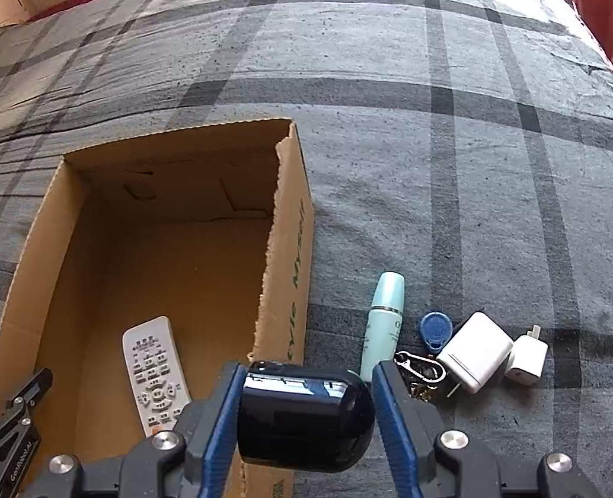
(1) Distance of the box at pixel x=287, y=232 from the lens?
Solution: The box at pixel x=287, y=232 sits about 8.3 inches away.
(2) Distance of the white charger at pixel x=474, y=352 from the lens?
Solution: The white charger at pixel x=474, y=352 sits about 9.4 inches away.
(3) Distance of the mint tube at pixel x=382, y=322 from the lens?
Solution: The mint tube at pixel x=382, y=322 sits about 10.2 inches away.
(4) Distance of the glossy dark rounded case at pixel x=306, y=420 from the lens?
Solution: The glossy dark rounded case at pixel x=306, y=420 sits about 3.8 inches away.
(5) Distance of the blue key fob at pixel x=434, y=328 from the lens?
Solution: The blue key fob at pixel x=434, y=328 sits about 10.5 inches away.
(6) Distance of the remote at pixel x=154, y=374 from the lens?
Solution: The remote at pixel x=154, y=374 sits about 9.9 inches away.
